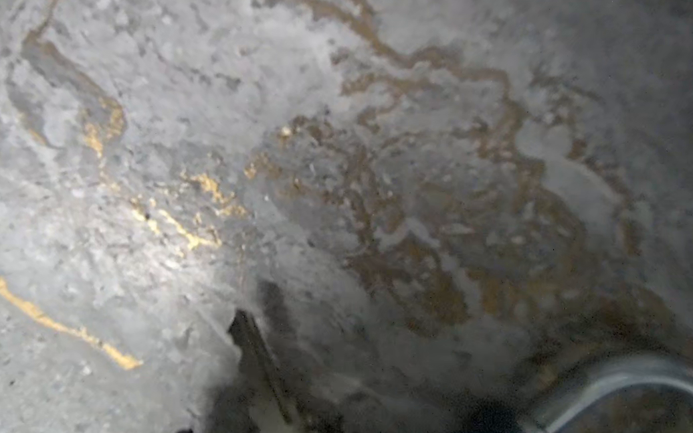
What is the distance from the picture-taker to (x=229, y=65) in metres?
0.081

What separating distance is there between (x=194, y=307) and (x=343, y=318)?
3.1 cm

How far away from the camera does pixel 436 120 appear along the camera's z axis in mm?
85

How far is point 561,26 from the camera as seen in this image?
0.269ft

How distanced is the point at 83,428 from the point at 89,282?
3.6 centimetres

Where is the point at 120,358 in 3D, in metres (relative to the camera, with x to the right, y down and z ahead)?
(-0.051, 0.030, 0.095)

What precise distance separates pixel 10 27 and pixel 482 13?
8.8 cm

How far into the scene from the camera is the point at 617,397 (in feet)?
0.325

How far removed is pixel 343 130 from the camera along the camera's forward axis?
85 millimetres

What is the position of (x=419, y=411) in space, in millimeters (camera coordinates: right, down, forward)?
(14, 38, 99)

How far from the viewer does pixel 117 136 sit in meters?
0.083

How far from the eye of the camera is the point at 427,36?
81 mm

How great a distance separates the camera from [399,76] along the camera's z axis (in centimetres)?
8.3

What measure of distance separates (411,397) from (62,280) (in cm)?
7.9

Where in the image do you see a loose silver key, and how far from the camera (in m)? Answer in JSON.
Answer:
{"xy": [267, 408], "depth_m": 0.095}
